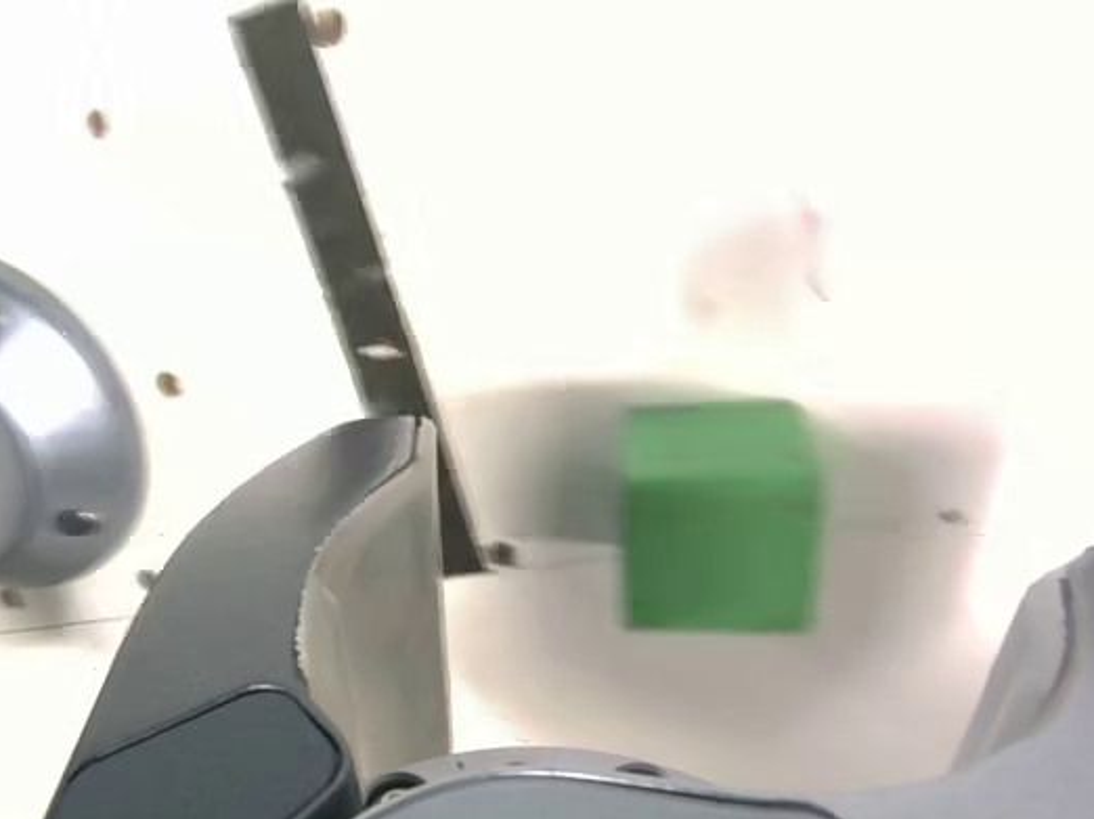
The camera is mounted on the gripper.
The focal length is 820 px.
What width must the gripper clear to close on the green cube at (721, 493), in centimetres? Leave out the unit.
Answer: 3.9
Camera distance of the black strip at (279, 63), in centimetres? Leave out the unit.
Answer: 18.2
